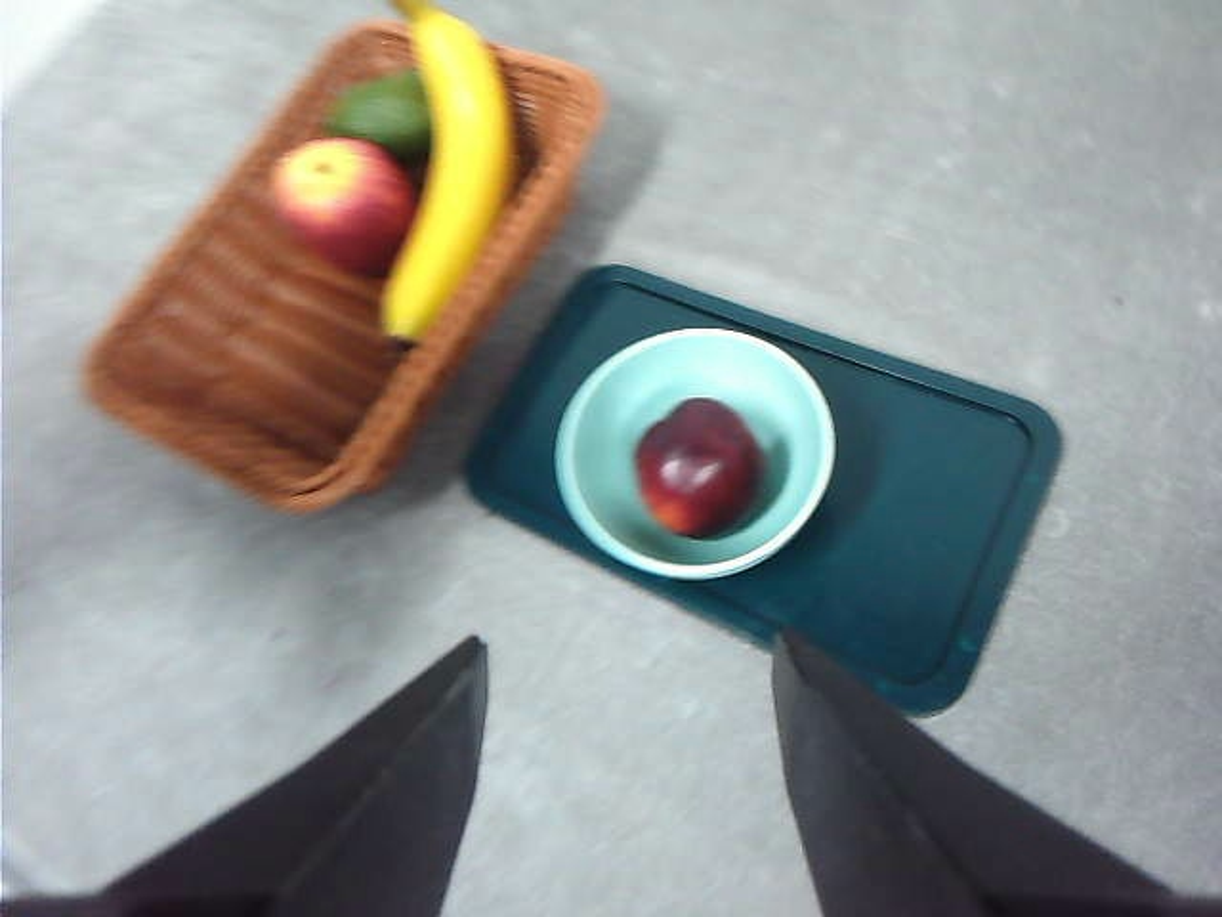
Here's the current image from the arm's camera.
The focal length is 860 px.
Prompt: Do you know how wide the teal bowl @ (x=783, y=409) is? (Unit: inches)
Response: About 4.9 in.

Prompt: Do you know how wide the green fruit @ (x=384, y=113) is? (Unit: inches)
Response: About 2.2 in.

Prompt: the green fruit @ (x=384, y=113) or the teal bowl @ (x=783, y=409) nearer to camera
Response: The teal bowl is in front.

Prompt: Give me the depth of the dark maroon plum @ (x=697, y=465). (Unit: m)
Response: The depth is 0.374 m.

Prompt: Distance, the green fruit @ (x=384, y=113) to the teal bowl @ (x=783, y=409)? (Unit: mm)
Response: Somewhere around 293 mm.

